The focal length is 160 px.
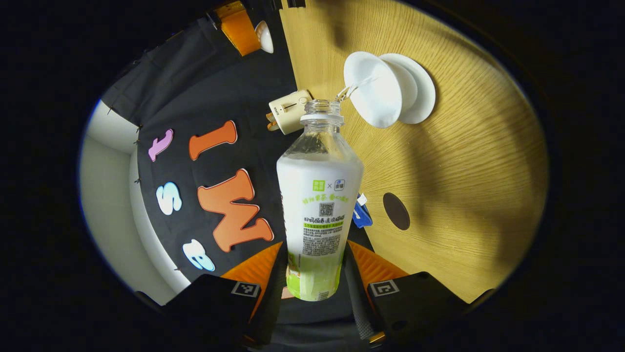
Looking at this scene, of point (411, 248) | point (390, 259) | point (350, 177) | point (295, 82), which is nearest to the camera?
point (350, 177)

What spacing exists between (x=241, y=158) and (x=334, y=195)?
0.695 m

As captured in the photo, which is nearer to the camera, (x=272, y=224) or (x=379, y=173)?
(x=379, y=173)

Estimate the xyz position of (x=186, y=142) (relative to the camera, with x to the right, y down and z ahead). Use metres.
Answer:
(-0.724, -0.242, 0.653)

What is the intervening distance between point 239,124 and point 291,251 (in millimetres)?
729

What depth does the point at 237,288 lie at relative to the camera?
0.193 ft

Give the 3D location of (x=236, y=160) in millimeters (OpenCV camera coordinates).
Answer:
(-362, -103, 674)

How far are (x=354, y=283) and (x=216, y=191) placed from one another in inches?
29.28

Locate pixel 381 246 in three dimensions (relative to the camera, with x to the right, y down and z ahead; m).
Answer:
(0.294, 0.328, 0.565)

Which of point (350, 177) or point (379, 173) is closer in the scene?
point (350, 177)

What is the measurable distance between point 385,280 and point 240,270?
0.315 feet

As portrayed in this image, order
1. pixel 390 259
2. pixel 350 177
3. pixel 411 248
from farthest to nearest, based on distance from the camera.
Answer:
pixel 390 259
pixel 411 248
pixel 350 177

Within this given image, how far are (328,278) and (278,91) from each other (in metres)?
0.780

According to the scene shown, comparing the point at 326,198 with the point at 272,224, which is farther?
the point at 272,224

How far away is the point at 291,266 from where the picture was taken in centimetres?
11.5

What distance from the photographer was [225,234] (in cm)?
61.6

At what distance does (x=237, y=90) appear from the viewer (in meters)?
0.572

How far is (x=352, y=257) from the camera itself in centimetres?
10.8

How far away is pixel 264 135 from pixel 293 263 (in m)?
0.691

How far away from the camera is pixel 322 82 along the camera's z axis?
0.380 metres

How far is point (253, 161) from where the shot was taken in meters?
0.676

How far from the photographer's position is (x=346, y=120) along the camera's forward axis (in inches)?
14.81

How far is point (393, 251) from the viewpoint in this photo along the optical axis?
442 millimetres
